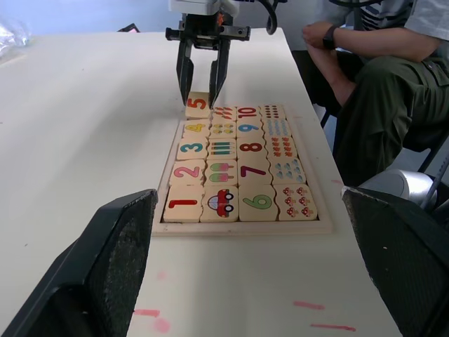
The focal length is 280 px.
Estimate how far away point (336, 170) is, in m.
0.25
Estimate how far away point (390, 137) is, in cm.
79.5
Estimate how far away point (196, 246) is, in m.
0.19
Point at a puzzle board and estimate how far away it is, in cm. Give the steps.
Position in the image: (239, 177)
Edges: (166, 163), (309, 163)
Span in the image = 309 - 166 = 143 px
Actual span: about 13.4 cm
Distance = focal length * actual span / span in the image = 280 * 13.4 / 143 = 26.2 cm
